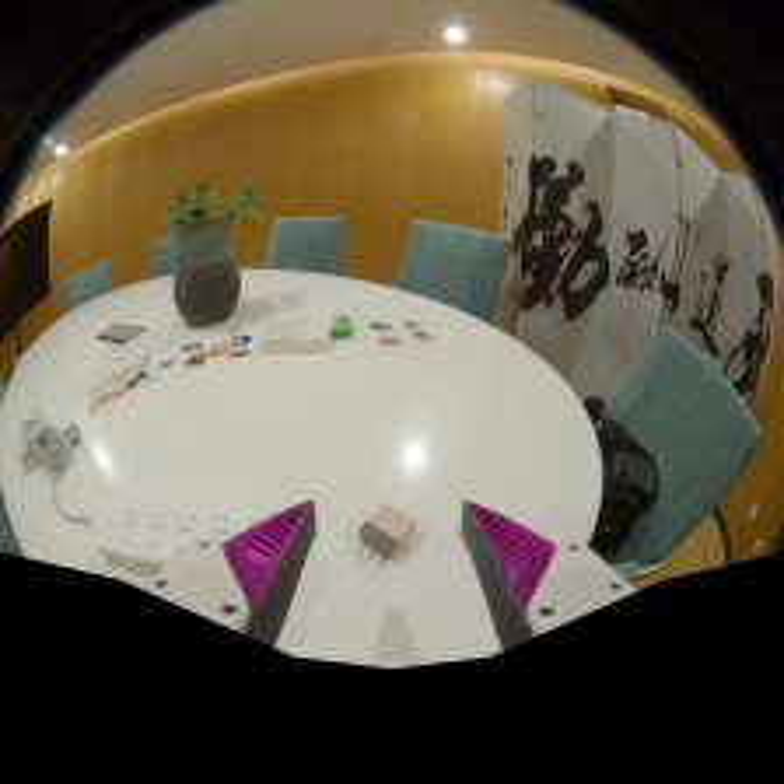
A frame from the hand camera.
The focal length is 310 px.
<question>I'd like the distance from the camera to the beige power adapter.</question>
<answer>268 mm.</answer>
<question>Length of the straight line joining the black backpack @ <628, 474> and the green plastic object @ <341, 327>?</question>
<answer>719 mm.</answer>
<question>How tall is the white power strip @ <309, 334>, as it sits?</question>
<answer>30 mm.</answer>
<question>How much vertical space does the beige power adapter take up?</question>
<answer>32 mm.</answer>
